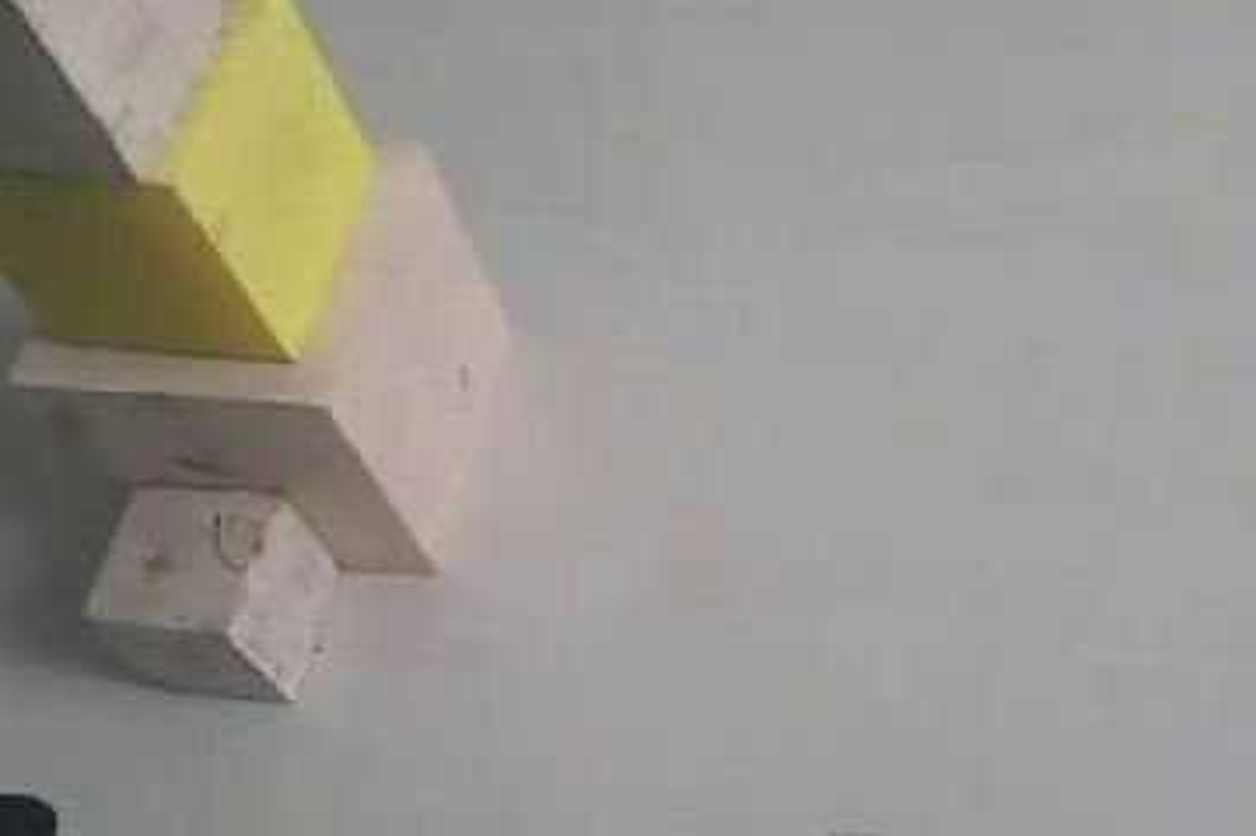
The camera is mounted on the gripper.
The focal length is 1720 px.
Input: From the viewpoint of someone looking out from the camera, is the yellow cube near <201, 260> on their left or right?
Output: left
Input: A horizontal line sweeps down the photo from the top edge. Which of the yellow cube near <201, 260> or the small cube near <215, 585> does it touch first?
Output: the yellow cube
Input: To set a sponge in the same half of the image as the small cube near <215, 585>, should the robot put it in the left or right half?
Output: left
